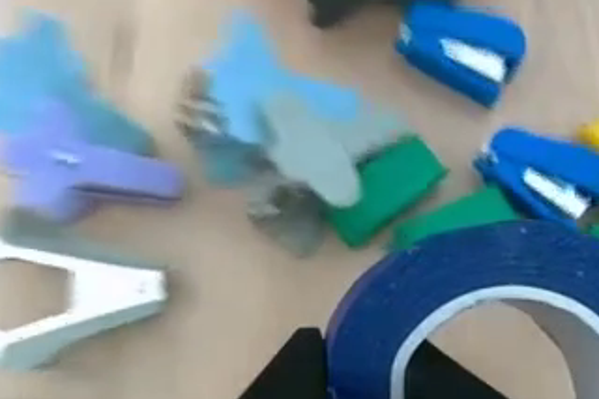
Sanity check: how long is the blue stapler at (463, 44) really?
A. 4 cm
B. 7 cm
A. 4 cm
